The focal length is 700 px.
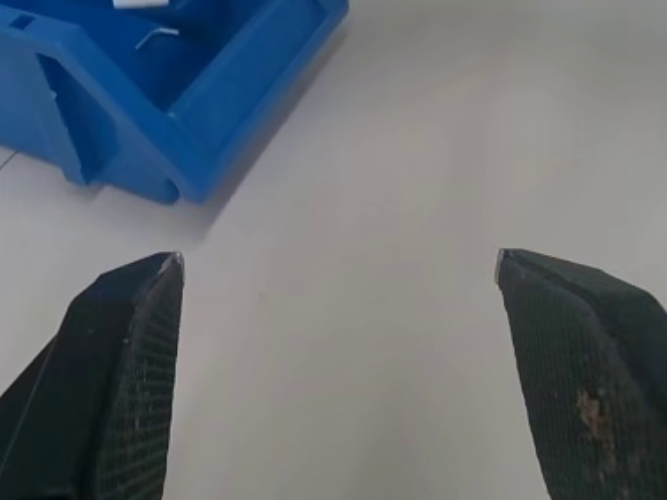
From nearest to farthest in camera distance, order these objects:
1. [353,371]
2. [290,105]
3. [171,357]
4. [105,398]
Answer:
[105,398]
[171,357]
[353,371]
[290,105]

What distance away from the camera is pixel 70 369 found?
68mm

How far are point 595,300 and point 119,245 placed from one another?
205 millimetres

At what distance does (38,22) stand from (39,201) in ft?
0.26

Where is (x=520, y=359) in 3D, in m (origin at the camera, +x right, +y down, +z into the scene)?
(0.026, 0.015, 0.099)

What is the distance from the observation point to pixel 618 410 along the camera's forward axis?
7.1 centimetres

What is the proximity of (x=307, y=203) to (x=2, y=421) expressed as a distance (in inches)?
7.98

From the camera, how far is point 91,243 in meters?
0.25

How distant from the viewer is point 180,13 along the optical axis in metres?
0.33

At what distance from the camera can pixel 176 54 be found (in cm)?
32.7

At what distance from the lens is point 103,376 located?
67 mm

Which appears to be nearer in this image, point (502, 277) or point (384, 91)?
point (502, 277)

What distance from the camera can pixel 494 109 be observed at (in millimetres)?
293

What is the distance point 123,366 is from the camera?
0.226ft

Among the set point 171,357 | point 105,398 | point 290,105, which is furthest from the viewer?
point 290,105

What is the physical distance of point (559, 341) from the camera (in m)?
0.09

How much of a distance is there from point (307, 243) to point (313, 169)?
3.8 cm

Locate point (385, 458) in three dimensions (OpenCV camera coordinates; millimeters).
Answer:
(14, 56, 194)

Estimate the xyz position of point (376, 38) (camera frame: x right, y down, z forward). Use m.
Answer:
(0.020, -0.100, 0.327)

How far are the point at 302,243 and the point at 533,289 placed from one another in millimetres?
162

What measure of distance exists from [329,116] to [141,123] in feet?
0.31

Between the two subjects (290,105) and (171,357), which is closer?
(171,357)
